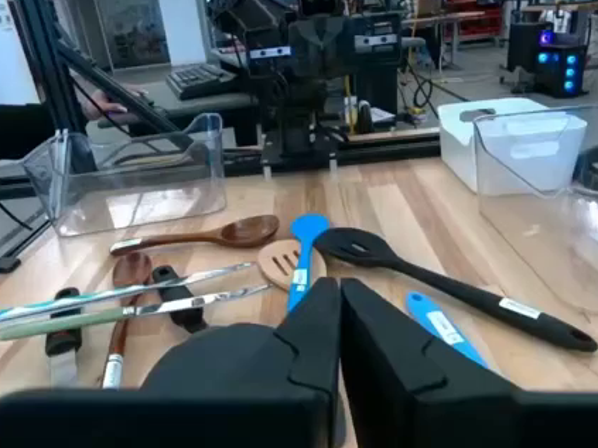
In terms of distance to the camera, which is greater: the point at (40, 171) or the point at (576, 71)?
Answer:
It would be the point at (576, 71).
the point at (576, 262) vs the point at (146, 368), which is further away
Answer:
Farther: the point at (576, 262)
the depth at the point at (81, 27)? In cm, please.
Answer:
Approximately 487.9 cm.
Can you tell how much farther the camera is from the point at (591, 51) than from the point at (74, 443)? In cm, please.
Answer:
487.4 cm behind.
